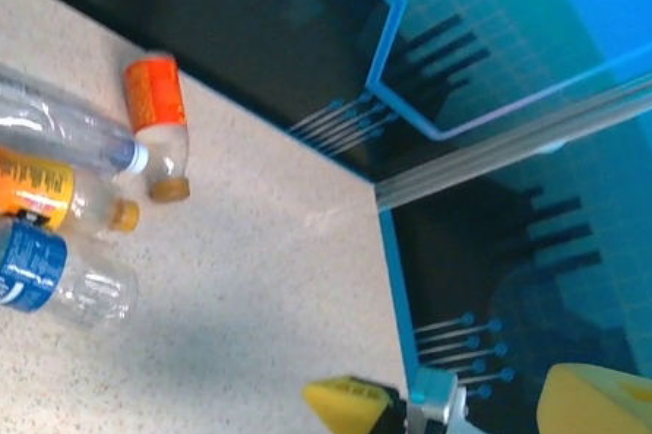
### How far in the gripper's pointing direction does the bottle @ (16, 263) lie beyond the fingertips? [centimetres] Just the number.
26.2

### Looking at this frame, should the TCP go left to align with the bottle @ (16, 263)? Write 1 for yes and 0 for no.
1

